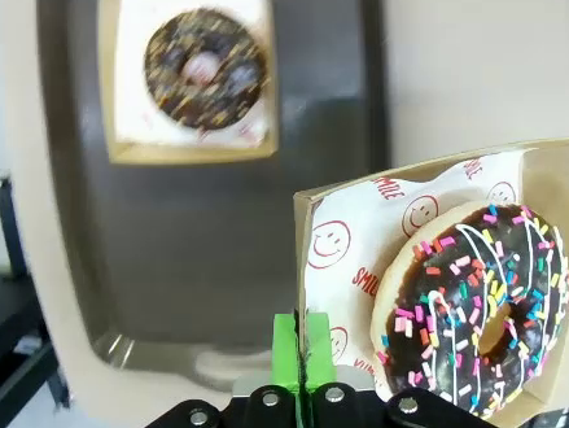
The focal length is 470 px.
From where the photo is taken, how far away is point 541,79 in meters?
0.340

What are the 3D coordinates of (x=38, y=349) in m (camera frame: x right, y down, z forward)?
(-0.755, 0.416, 1.262)

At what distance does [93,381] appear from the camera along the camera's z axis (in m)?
0.469

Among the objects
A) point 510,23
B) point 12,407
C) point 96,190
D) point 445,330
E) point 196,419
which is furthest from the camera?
point 12,407

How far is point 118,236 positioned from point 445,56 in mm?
321

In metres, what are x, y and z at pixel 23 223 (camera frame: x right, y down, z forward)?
(-0.261, 0.012, 0.421)

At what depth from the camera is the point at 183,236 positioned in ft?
1.323

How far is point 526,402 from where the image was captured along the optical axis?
0.654ft

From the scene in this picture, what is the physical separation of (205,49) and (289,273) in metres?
0.197

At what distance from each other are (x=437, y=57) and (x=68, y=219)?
34.4 centimetres

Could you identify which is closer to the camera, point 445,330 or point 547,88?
point 445,330

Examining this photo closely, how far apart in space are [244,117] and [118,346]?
0.263 meters

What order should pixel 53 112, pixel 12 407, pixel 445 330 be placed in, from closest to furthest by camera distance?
pixel 445 330, pixel 53 112, pixel 12 407

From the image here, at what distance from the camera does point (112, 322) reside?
43.7 centimetres

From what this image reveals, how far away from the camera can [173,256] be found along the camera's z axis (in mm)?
410

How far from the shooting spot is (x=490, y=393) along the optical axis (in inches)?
6.57

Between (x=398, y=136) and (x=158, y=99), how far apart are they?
0.189 meters

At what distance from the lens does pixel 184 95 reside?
32.8 centimetres

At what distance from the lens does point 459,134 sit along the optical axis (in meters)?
0.360

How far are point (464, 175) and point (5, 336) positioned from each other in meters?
1.244

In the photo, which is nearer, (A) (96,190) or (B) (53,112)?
(B) (53,112)

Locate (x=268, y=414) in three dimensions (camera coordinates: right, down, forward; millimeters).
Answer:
(-4, 43, 95)
